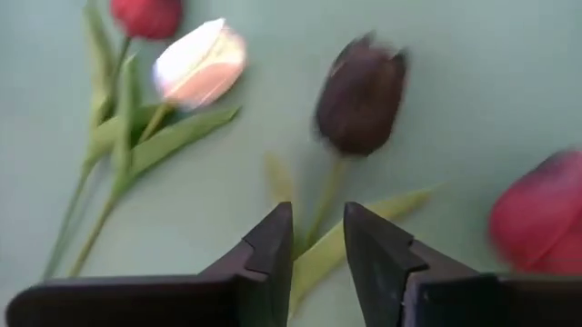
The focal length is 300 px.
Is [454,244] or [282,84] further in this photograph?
[282,84]

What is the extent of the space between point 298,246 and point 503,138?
108 millimetres

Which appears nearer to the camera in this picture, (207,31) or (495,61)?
(495,61)

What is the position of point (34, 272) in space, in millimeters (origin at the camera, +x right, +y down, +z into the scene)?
(-261, 109, 291)

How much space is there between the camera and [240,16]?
0.527 ft

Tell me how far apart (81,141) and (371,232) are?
248 mm

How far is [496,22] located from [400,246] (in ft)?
0.333

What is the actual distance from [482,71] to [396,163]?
0.050 metres

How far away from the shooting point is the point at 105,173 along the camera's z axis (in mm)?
225

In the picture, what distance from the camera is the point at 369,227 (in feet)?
0.269

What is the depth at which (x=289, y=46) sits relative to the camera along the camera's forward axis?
151mm

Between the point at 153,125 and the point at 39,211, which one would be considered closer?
the point at 153,125

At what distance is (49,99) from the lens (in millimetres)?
243

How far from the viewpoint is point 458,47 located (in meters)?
0.120

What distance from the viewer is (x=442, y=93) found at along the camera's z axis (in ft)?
0.409

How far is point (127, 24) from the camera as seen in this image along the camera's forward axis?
6.34 inches

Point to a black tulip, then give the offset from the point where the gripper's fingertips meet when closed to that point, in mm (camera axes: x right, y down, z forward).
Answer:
(361, 94), offset (14, -44, 1)

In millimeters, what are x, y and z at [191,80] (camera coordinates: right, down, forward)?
(-53, -41, 147)
